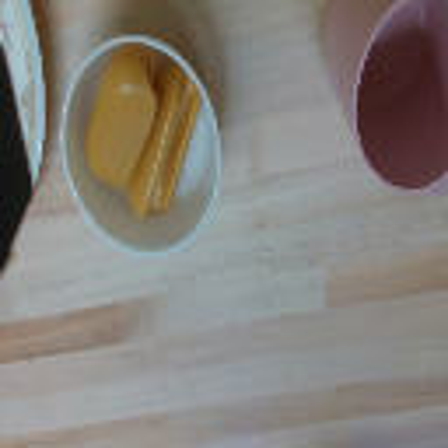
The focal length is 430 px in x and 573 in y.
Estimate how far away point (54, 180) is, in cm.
35.5
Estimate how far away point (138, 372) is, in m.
0.424
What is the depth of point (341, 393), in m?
0.439
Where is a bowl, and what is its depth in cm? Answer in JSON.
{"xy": [201, 197], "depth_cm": 32.7}
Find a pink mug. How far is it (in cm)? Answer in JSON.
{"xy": [393, 89], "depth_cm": 32.4}
